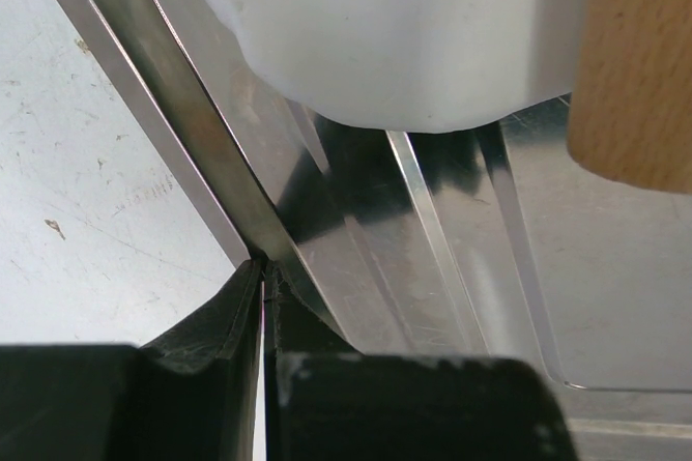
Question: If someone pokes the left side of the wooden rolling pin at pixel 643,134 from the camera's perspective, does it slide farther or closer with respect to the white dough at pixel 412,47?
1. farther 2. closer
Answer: 1

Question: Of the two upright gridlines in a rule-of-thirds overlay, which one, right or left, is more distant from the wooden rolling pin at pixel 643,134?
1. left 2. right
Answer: 1

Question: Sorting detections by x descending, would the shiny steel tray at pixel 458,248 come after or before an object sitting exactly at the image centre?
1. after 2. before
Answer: 2

